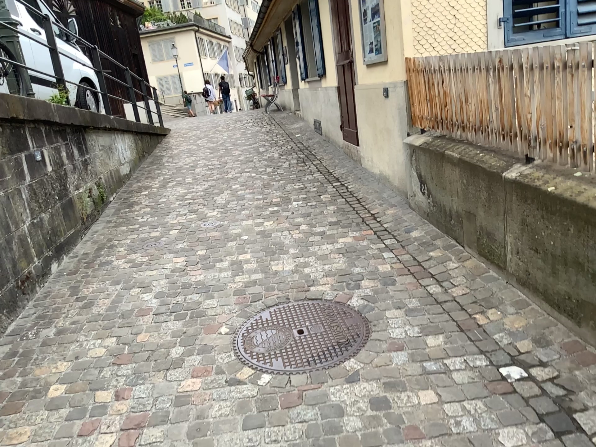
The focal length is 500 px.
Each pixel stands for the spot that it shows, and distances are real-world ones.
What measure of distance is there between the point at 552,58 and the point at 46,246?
364 cm

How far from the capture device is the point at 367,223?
13.9 feet

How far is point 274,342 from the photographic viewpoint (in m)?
2.64

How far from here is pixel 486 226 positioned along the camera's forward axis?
2.91 m

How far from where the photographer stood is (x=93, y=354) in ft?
8.85

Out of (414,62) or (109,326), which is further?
(414,62)

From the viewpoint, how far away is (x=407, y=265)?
3.37 meters

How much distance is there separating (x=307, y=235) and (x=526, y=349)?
2130 mm

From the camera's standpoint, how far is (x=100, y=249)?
437 centimetres

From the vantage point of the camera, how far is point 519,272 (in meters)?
2.67

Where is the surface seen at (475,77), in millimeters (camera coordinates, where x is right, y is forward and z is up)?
(1072, 2918, 865)

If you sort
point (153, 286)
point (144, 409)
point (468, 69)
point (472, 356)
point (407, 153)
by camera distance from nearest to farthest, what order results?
point (144, 409), point (472, 356), point (468, 69), point (153, 286), point (407, 153)

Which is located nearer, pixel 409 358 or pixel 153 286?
pixel 409 358

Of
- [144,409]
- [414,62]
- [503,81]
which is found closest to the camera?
[144,409]

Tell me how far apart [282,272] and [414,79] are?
1817mm

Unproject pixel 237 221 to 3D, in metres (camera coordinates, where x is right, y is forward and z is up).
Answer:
(-0.52, 4.70, 0.02)

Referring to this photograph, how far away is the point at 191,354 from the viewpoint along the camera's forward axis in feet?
8.56

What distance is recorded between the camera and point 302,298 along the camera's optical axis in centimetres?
310

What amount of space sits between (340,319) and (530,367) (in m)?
1.00

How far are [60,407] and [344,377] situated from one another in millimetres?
1317

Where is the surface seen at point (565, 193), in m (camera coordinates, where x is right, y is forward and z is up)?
(1.24, 2.26, 0.14)

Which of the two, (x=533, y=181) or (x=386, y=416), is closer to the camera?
(x=386, y=416)

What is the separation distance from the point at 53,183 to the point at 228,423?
3.07 meters
